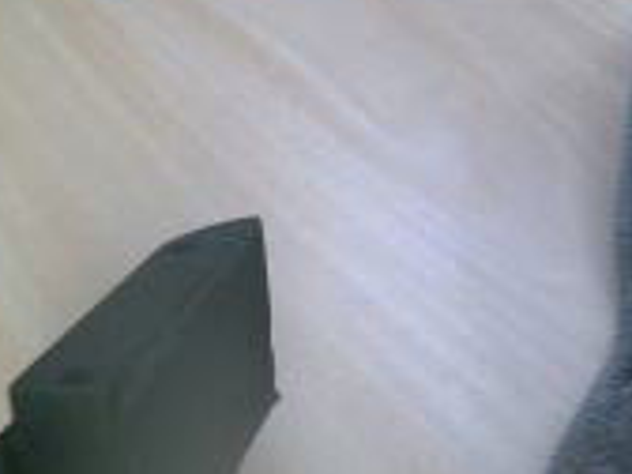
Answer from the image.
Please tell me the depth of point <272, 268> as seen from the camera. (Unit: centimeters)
~18.6 cm.
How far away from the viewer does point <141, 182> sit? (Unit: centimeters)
~20.8 cm.
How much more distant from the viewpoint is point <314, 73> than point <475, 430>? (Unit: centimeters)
~6.0 cm.
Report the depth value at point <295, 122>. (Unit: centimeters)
~20.8 cm.
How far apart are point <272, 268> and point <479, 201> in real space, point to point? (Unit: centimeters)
~4.8 cm.
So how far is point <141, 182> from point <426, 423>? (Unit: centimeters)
~9.3 cm.
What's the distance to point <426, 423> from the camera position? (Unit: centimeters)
~15.9 cm.
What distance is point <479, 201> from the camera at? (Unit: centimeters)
~18.3 cm.
